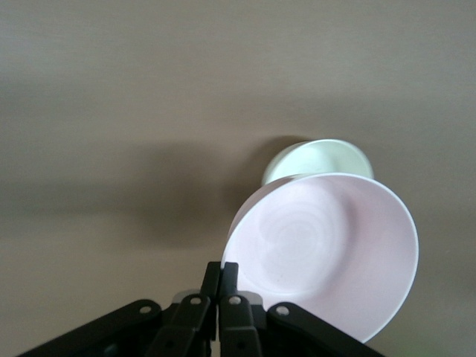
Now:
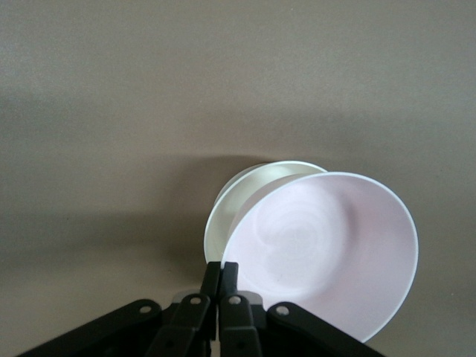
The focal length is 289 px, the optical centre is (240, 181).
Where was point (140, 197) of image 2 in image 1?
[212, 167]
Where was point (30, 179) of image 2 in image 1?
[135, 153]
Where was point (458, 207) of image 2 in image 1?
[454, 180]
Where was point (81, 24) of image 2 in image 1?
[177, 39]
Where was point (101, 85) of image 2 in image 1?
[188, 83]
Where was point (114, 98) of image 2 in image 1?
[197, 93]
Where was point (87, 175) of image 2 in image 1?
[175, 150]
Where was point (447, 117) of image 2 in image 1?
[448, 107]
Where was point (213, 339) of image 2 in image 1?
on the gripper
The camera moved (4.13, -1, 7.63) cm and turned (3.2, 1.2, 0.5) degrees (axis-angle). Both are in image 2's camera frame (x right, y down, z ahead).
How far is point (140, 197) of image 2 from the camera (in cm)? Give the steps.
Match in image 1: (212, 167)
Lens distortion: small
Without the rotation = (212, 167) rotated by (-3.2, -1.2, -0.5) degrees = (206, 183)
Parallax in x = 206 - 140 = 66 px
Pixels from centre = 206 - 240 = -34 px
Depth = (focal length · move right - pixels from centre · move ahead) / parallax = (289 · 4.13 - (-34) · 7.63) / 66 = (1193.57 - (-259.42)) / 66 = 1452.99 / 66 = 22.0 cm
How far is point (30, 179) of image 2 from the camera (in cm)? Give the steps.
Match in image 1: (135, 153)
Lens distortion: small
Without the rotation = (135, 153) rotated by (-3.2, -1.2, -0.5) degrees = (128, 170)
Parallax in x = 128 - 30 = 98 px
Pixels from centre = 128 - 240 = -112 px
Depth = (focal length · move right - pixels from centre · move ahead) / parallax = (289 · 4.13 - (-112) · 7.63) / 98 = (1193.57 - (-854.56)) / 98 = 2048.13 / 98 = 20.9 cm
